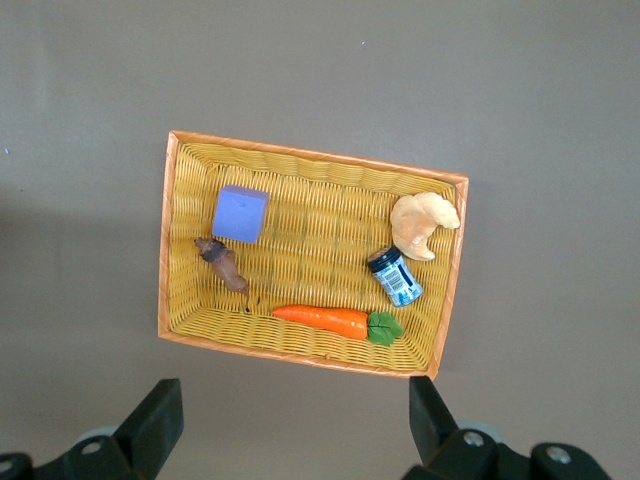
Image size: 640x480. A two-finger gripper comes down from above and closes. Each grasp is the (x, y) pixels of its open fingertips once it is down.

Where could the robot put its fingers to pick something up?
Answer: [[211, 274], [242, 259]]

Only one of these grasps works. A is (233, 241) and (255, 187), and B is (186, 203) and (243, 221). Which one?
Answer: A

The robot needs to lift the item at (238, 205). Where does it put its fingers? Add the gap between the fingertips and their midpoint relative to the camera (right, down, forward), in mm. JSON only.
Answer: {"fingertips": [[213, 207], [272, 220]], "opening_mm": 82, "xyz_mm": [-109, -38, 532]}

